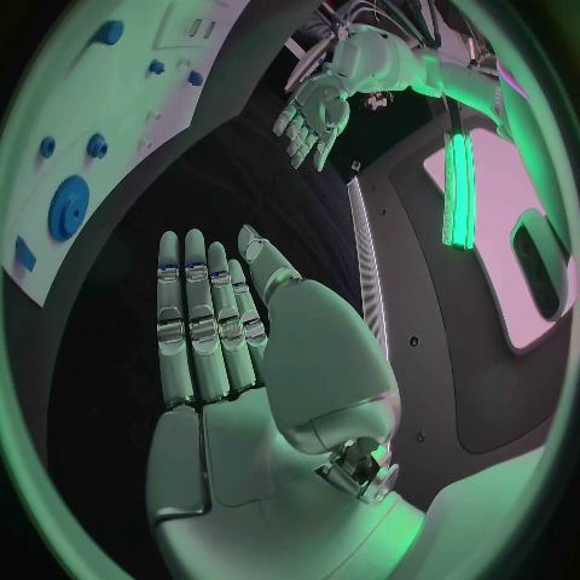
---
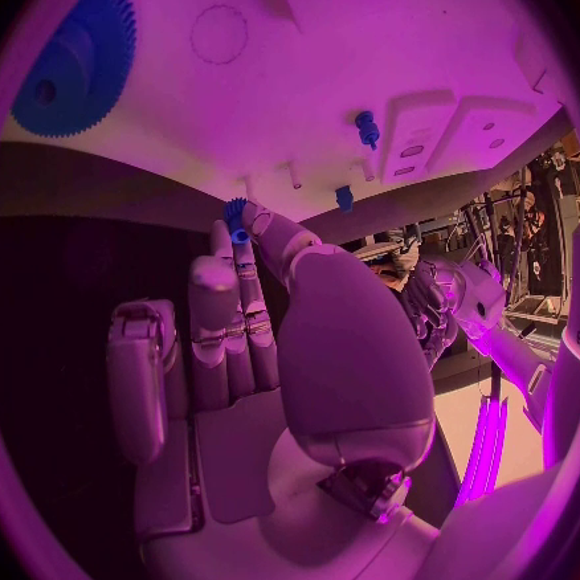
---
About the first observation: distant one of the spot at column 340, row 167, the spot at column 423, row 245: spot at column 340, row 167
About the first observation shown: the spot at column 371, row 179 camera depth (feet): 7
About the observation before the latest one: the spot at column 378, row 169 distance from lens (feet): 7
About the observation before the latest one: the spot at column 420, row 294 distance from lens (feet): 4
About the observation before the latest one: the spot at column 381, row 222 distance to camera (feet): 6
